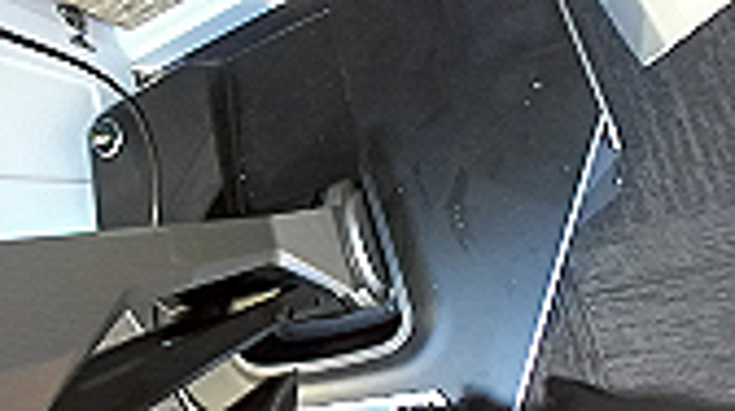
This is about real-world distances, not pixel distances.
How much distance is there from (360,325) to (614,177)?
313 mm

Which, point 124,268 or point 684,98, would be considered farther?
point 684,98

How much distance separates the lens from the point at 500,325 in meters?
0.365

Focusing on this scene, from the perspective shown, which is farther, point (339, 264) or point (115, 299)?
point (339, 264)

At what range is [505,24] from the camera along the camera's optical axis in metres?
0.388

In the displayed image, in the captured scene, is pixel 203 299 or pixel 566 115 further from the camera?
pixel 566 115

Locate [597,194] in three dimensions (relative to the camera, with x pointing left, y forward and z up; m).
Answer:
(-0.240, 0.380, 0.014)

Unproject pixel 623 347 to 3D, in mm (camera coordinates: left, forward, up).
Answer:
(-422, 601, -220)

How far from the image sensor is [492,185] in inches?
14.92

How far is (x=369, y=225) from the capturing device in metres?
0.369

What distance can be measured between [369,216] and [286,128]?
0.198 m

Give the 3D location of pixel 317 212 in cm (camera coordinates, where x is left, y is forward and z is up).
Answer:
(3.2, 30.8, -0.2)

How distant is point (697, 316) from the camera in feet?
1.870

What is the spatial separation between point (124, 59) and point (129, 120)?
332 millimetres

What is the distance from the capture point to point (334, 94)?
48.3cm

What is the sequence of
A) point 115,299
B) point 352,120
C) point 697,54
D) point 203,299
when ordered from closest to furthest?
1. point 115,299
2. point 203,299
3. point 352,120
4. point 697,54

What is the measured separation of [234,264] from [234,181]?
1.003 feet

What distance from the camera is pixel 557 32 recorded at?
37.1 centimetres

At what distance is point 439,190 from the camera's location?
1.297ft

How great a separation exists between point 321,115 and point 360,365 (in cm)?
29.9

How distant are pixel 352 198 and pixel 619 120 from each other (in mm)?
497

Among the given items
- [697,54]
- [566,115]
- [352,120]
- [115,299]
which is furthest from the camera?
[697,54]

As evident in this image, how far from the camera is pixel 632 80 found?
1.937 feet
